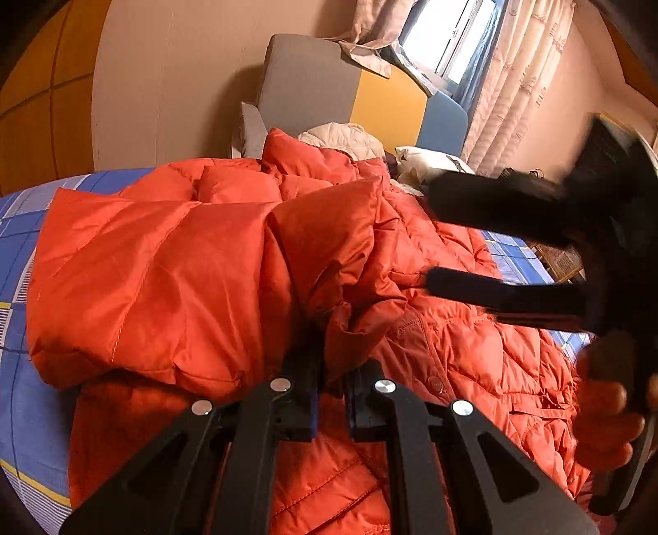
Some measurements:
which one is more distant the point at (252, 105) or the point at (237, 311)
Reply in plain English.
Answer:
Depth comparison of the point at (252, 105) and the point at (237, 311): the farther is the point at (252, 105).
Next: depth of the point at (151, 140) minus depth of the point at (226, 343). Measure in centimetres. Reply in plain English.
Answer:
Compared with the point at (226, 343), the point at (151, 140) is farther from the lens by 85.1 cm.
Can you tell if the point at (199, 191) is closer to the camera than the point at (376, 384)? Yes or no?
Answer:
no
Camera-to-point at (130, 352) range? Measure in centimetres. Reply in plain English.
Answer:
The picture puts the point at (130, 352) at a depth of 7.5 cm.
I need the actual distance from the point at (151, 140) to the point at (226, 343), not the on-screen one. Measure in centimetres. Reply in plain English.
Answer:
Going straight from the point at (151, 140) to the point at (226, 343) covers 143.7 cm.
